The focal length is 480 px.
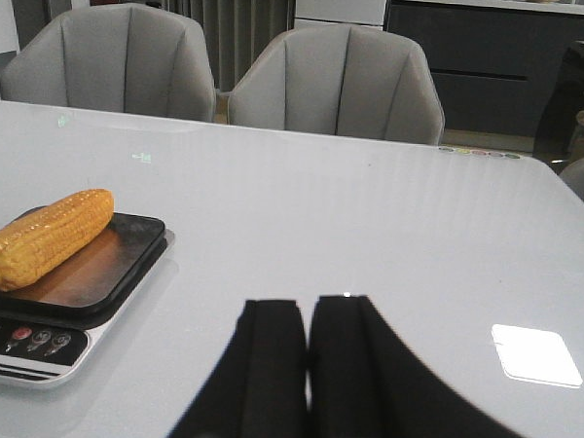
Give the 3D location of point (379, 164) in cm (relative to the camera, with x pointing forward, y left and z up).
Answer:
(75.0, -13.7, 8.7)

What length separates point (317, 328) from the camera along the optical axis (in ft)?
0.349

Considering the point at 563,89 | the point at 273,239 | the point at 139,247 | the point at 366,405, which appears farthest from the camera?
the point at 563,89

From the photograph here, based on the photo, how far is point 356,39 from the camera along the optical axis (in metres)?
1.113

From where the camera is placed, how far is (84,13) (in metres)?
1.134

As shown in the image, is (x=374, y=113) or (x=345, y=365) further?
(x=374, y=113)

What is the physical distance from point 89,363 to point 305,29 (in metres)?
0.975

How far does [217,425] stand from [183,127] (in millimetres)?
832

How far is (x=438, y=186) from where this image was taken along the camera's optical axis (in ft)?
2.247

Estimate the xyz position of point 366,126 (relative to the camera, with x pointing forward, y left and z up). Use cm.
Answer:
(111.6, -17.5, 21.8)

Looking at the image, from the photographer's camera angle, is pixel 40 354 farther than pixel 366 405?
Yes

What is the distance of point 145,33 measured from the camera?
3.760 ft

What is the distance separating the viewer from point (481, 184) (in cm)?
70.2

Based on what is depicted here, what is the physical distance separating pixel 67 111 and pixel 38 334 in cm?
67.0

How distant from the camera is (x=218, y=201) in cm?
59.6

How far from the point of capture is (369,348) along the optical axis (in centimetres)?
9.7

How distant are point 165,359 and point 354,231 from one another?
27.0 centimetres

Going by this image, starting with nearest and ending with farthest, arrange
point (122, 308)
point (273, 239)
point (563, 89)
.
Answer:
1. point (122, 308)
2. point (273, 239)
3. point (563, 89)

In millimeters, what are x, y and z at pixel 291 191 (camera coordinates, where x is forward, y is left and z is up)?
(640, 1, 37)

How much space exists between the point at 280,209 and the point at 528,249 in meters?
0.286

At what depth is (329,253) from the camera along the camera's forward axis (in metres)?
0.505

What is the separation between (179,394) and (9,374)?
0.348 ft

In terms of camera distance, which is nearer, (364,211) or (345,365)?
(345,365)
